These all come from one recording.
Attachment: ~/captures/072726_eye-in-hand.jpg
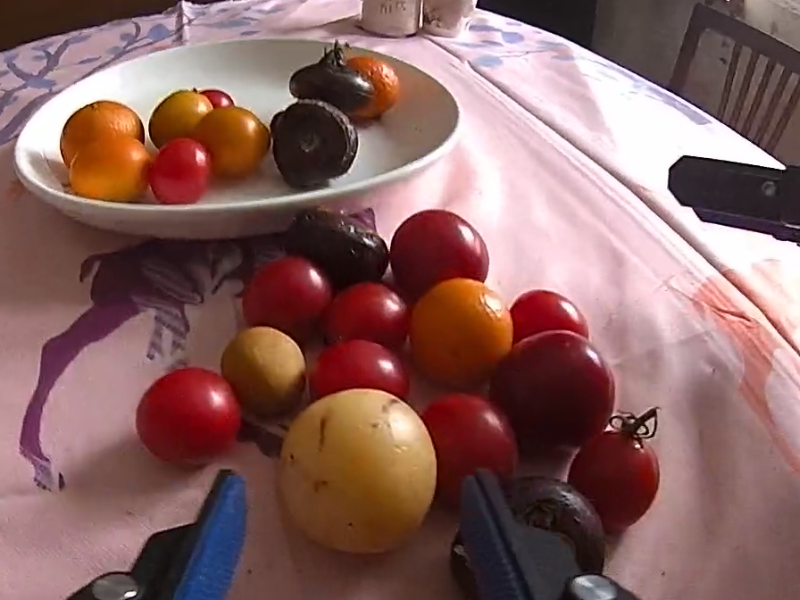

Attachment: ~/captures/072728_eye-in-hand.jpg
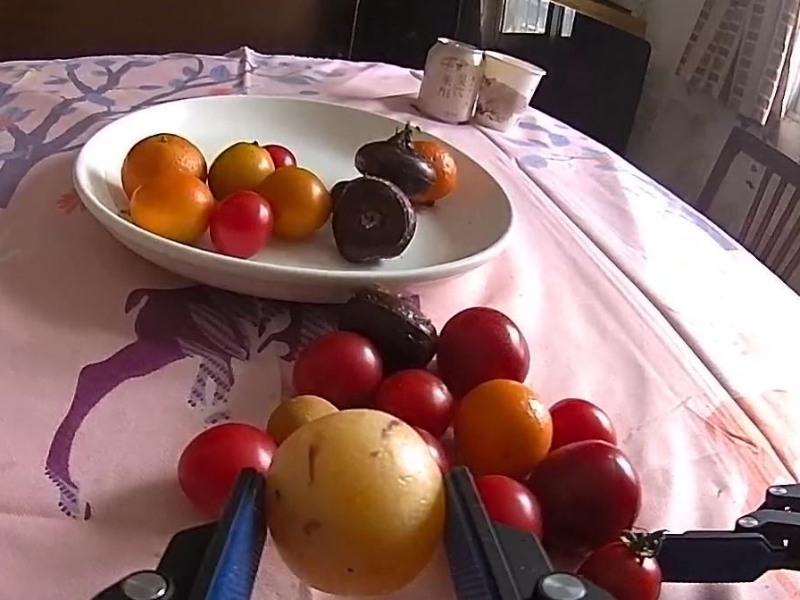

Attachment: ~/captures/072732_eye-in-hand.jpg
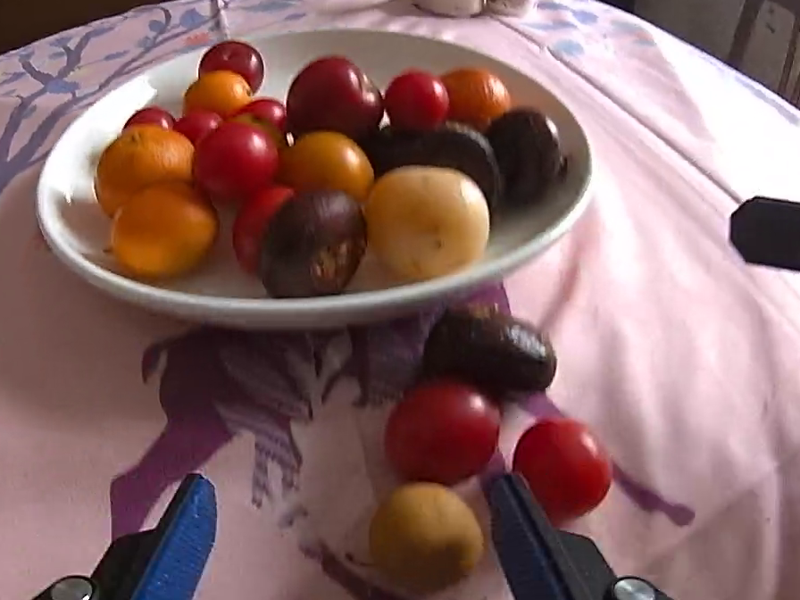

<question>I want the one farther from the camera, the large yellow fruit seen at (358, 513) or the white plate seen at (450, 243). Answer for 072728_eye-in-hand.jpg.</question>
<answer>the white plate</answer>
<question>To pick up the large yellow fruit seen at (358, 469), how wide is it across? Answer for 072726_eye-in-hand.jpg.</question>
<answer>roughly 3.9 centimeters</answer>
